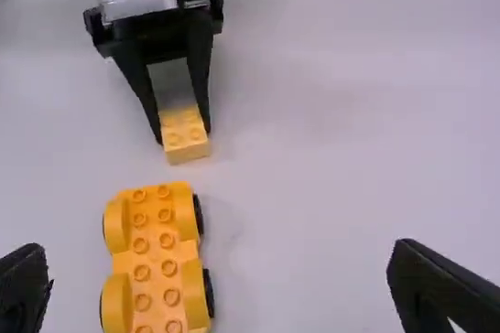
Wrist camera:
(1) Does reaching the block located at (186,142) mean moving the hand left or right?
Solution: The side of the gripper that the block located at (186,142) is on is the left.
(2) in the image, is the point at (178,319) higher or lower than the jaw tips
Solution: In the image, the point at (178,319) appears lower than the jaw tips.
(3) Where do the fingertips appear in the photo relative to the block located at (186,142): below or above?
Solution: The fingertips appear below the block located at (186,142) in the photo.
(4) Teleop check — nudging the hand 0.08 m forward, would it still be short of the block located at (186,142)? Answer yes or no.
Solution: yes
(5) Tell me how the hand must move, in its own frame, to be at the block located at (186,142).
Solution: The TCP reaches the block located at (186,142) after a tool-frame translation of 0.024 m left, 0.048 m down and 0.158 m forward.
